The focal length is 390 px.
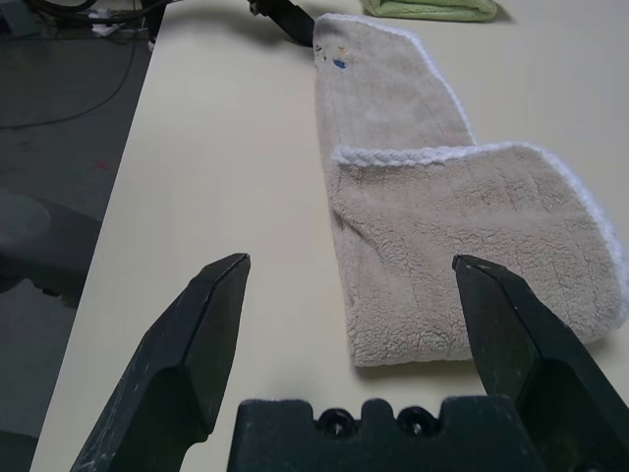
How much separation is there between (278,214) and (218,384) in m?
0.17

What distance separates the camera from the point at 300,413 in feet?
0.21

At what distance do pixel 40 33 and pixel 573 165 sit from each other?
268.8 centimetres

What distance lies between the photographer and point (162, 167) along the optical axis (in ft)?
0.92

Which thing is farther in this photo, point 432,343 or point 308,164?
point 308,164

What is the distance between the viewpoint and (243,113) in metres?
0.33

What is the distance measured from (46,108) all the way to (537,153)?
2.02 metres

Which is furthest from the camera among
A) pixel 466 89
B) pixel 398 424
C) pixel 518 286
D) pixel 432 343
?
pixel 466 89

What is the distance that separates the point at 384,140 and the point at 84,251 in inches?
14.86

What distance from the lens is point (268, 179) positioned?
27.7 centimetres

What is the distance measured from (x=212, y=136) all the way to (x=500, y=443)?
11.61 inches

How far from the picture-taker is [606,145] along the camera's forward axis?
326mm

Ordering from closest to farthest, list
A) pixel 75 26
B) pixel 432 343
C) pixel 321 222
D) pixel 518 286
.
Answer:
pixel 518 286
pixel 432 343
pixel 321 222
pixel 75 26

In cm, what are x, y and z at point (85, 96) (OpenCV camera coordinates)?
(-103.7, -64.5, 175.1)

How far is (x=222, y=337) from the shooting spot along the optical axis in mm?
102

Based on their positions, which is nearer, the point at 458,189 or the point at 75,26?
the point at 458,189

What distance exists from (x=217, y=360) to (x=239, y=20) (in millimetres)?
469

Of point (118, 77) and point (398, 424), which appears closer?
point (398, 424)

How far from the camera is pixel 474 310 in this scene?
0.362 ft

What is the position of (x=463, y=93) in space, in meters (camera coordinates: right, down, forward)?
(0.145, -0.137, 0.367)

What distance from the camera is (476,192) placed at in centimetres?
21.5

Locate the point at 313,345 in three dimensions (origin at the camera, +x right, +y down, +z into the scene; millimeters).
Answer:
(1, 55, 197)

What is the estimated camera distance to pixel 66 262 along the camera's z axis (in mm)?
439
